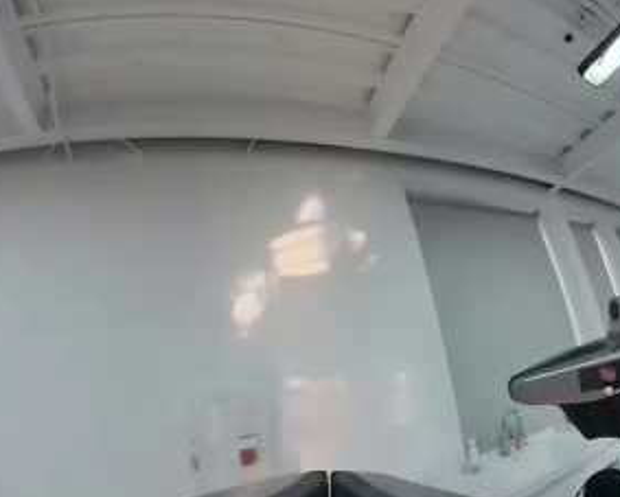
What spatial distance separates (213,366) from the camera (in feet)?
4.44

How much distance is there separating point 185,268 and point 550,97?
2.59 metres

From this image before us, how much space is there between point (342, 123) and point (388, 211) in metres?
0.61

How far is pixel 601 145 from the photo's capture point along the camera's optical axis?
2.17 m

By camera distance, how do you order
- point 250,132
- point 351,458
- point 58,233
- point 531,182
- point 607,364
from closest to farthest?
point 607,364, point 351,458, point 58,233, point 250,132, point 531,182

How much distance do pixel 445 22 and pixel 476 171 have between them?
1.42 metres

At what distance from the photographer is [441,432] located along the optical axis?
1.40 meters

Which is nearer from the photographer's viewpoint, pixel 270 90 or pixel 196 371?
pixel 196 371

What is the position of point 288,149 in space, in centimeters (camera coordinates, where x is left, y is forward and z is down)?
(13.8, 207.5, -61.7)

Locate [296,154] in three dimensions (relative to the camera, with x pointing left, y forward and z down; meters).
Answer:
(0.084, 2.074, -0.589)

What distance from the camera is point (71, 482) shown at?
979 millimetres

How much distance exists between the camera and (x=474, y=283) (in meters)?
2.10

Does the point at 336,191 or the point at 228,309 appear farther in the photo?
the point at 336,191

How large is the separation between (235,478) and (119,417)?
24.65 inches

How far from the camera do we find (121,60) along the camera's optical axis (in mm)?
1527

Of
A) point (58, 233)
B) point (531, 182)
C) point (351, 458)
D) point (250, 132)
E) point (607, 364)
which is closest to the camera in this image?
point (607, 364)

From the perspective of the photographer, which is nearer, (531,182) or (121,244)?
(121,244)

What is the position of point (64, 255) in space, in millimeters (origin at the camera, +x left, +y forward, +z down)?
(1205, 1453, -7)

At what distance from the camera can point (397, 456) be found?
1.30m

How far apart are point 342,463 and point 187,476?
2.195 ft

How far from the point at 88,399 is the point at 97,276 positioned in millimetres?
566

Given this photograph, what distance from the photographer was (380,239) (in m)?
1.89

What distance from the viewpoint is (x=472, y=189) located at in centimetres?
239.7
